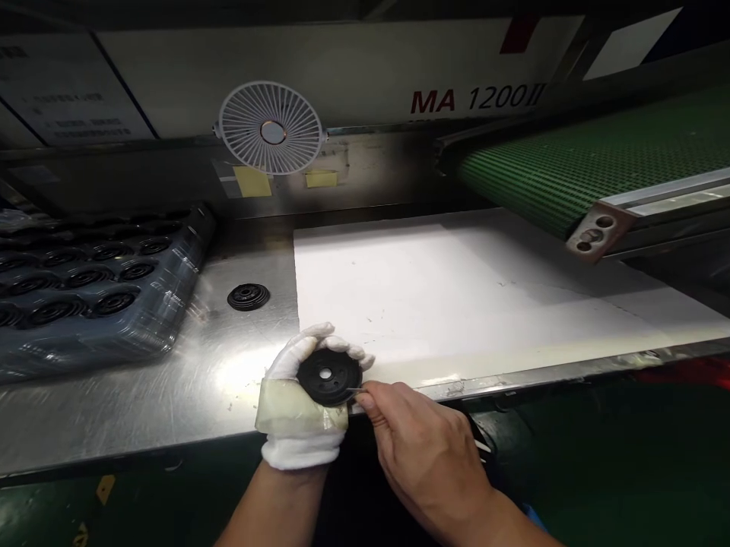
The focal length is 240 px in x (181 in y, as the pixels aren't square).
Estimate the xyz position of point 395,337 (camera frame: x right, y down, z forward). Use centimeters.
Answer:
(3.8, 11.1, 32.2)

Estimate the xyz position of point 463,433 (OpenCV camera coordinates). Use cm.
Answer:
(7.7, 16.8, 20.1)

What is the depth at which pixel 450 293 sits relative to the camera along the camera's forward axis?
15.31 inches

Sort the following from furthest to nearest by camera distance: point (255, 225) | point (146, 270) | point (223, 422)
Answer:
point (255, 225) > point (146, 270) > point (223, 422)

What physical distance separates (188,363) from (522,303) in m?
0.472

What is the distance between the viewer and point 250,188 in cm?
52.0

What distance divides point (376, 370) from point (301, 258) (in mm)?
294

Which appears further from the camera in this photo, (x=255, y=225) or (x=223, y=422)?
(x=255, y=225)

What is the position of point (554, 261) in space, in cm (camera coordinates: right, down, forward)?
(33.7, -2.8, 46.8)

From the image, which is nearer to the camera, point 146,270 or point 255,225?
point 146,270

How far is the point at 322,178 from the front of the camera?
21.44 inches

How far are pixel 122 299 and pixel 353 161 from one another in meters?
0.538

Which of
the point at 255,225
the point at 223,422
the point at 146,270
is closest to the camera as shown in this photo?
the point at 223,422

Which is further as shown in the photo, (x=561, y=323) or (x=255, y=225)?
(x=255, y=225)

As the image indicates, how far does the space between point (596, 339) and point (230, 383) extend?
45.7 centimetres

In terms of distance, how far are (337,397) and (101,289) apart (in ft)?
1.211

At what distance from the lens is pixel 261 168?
1.233 ft

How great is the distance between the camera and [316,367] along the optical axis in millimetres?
235

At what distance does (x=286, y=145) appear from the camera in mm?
376

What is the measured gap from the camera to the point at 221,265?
1.441 feet

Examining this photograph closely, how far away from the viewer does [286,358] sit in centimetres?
20.2

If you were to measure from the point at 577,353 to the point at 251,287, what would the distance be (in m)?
0.450

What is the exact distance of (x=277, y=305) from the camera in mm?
361
